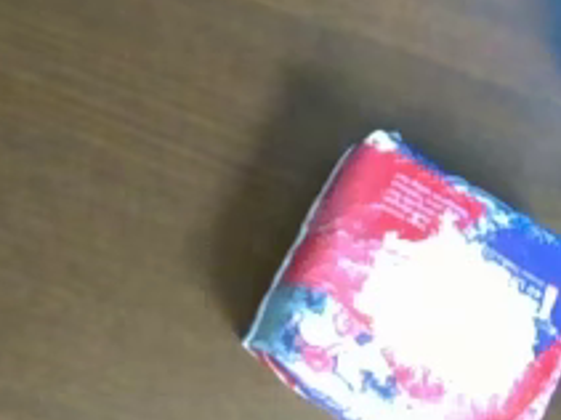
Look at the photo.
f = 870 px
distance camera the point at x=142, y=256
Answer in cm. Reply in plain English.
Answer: The point at x=142, y=256 lies at roughly 44.0 cm from the camera.
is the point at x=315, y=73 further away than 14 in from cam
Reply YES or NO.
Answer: YES
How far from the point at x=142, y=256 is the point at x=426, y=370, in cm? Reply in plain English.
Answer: The straight-line distance between the point at x=426, y=370 and the point at x=142, y=256 is 14.7 cm.
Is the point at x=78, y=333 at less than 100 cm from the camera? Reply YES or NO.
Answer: YES
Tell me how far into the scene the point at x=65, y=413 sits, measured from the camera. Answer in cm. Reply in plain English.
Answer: Looking through the camera, the point at x=65, y=413 is about 42.3 cm away.
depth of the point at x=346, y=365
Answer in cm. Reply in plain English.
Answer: The distance between the lens and the point at x=346, y=365 is 40.5 cm.
